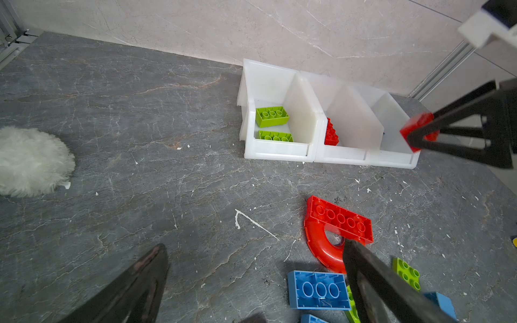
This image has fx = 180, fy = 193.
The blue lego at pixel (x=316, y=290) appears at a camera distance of 20.5 cm.
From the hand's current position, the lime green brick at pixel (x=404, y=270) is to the right.
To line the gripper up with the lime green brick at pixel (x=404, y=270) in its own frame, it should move 20.8 cm to the right and 16.4 cm down.
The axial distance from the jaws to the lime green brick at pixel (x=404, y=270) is 9.4 cm.
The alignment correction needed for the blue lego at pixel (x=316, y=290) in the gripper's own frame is 6.8 cm to the right and 13.4 cm down.
